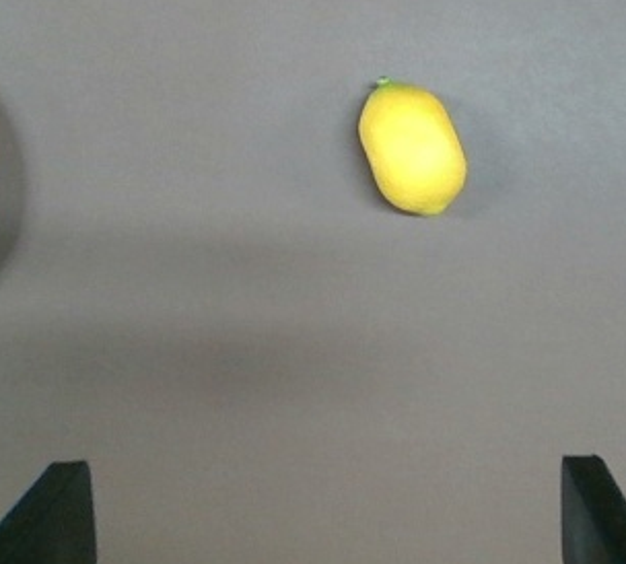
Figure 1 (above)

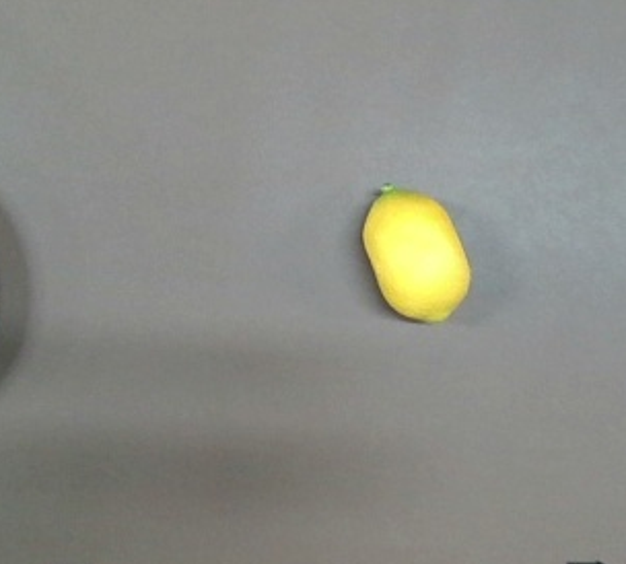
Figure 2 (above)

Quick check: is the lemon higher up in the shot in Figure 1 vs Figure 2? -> yes
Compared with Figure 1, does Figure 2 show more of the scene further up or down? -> up
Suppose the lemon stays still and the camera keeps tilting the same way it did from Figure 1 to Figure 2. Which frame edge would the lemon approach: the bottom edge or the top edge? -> the bottom edge
